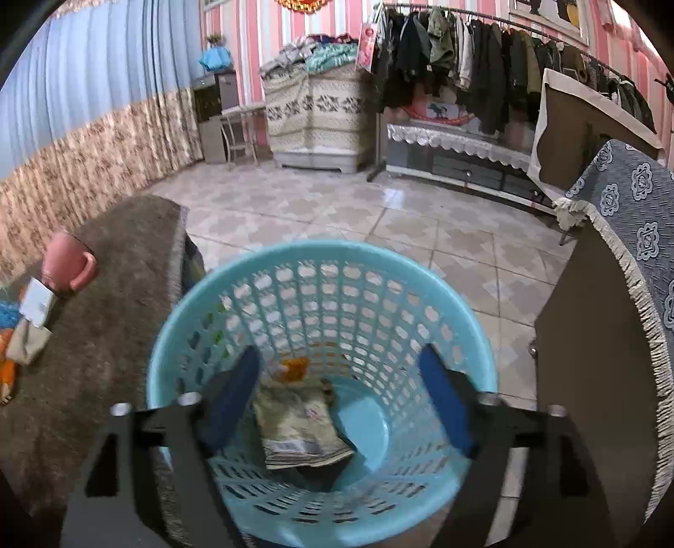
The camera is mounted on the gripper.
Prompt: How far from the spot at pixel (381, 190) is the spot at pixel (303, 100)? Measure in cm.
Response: 87.1

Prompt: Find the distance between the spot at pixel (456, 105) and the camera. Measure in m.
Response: 1.489

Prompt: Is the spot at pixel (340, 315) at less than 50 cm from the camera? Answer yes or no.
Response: Yes

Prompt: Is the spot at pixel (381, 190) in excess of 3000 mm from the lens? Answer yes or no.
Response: No

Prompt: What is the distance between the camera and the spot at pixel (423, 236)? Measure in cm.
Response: 118.0

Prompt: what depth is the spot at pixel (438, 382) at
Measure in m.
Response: 0.086

